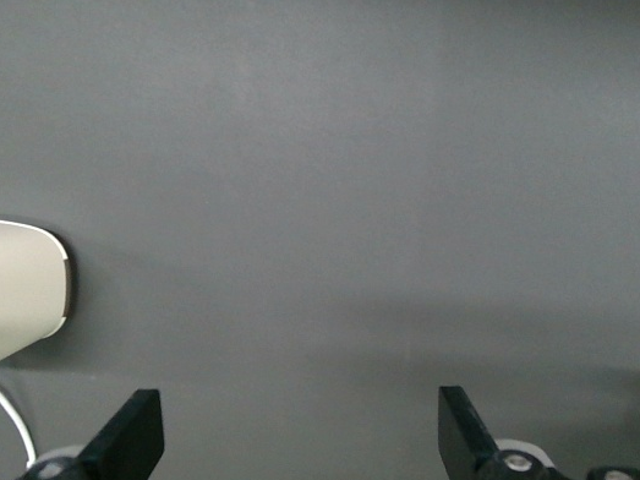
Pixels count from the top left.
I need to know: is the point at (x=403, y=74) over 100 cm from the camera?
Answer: nope
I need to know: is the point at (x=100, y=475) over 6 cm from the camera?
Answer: yep
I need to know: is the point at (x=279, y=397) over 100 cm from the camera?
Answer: nope
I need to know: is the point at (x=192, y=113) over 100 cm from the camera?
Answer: nope
